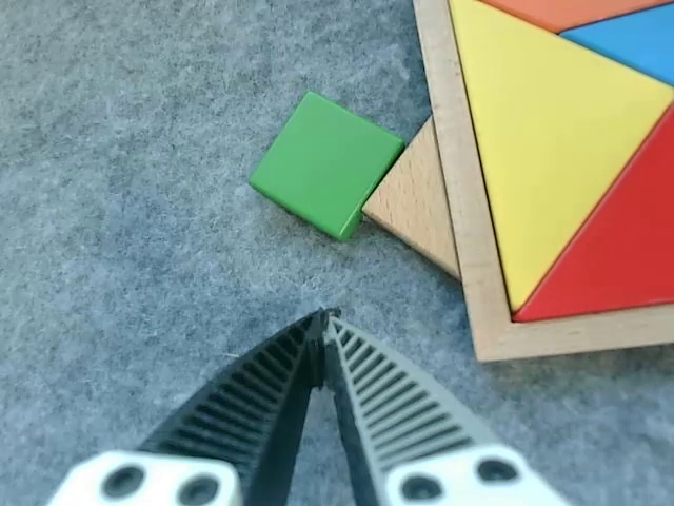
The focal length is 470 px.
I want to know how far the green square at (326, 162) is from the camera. 14.0 cm.
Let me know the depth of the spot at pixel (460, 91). 13.4 cm.
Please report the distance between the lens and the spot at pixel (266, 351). 11.1 cm.
